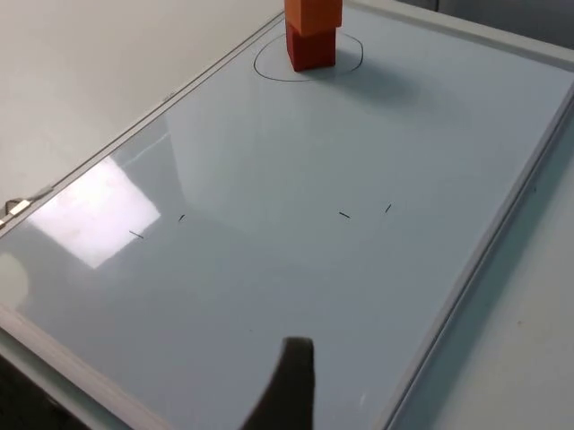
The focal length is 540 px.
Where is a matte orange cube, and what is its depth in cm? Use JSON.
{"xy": [311, 17], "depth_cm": 59.5}
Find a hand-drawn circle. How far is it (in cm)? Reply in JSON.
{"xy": [272, 64], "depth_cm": 66.9}
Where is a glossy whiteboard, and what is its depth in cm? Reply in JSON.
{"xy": [317, 205], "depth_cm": 51.2}
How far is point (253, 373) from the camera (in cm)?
40.3
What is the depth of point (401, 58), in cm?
66.6
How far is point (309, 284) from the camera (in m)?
0.454
